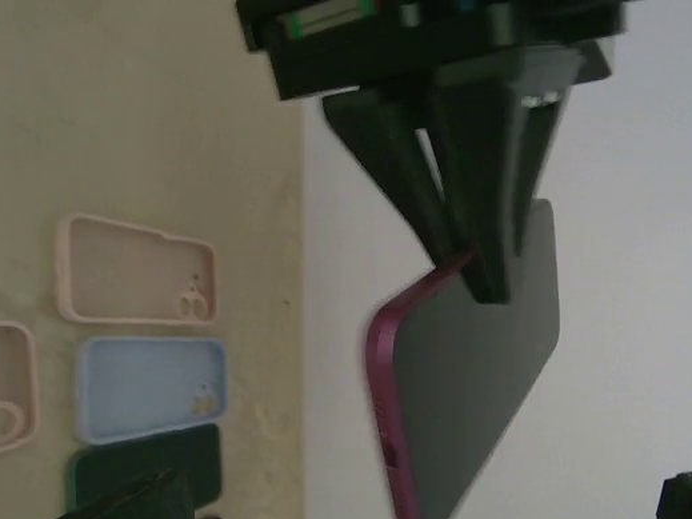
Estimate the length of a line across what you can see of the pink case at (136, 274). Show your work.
Real span ≈ 7.9 cm
Edge pixels: (135, 324), (137, 225)
Span in pixels = √((137 − 135)² + (324 − 225)²) = 99 px
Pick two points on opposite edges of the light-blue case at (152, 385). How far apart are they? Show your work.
Real span ≈ 7.6 cm
Edge pixels: (152, 338), (152, 434)
Span in pixels = 434 − 338 = 96 px
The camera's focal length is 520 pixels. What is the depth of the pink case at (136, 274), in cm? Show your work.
Distance from the camera = focal length × real span / span in pixels = 520 × 7.9 / 99 = 41.5 cm
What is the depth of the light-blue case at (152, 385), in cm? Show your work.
Distance from the camera = focal length × real span / span in pixels = 520 × 7.6 / 96 = 41.2 cm
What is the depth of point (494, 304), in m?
0.177
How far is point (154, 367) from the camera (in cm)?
41.8
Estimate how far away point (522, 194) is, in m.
0.165
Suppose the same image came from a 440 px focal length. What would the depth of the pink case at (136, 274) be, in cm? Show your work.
Distance from the camera = focal length × real span / span in pixels = 440 × 7.9 / 99 = 35.1 cm
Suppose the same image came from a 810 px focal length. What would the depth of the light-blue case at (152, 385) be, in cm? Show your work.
Distance from the camera = focal length × real span / span in pixels = 810 × 7.6 / 96 = 64.1 cm
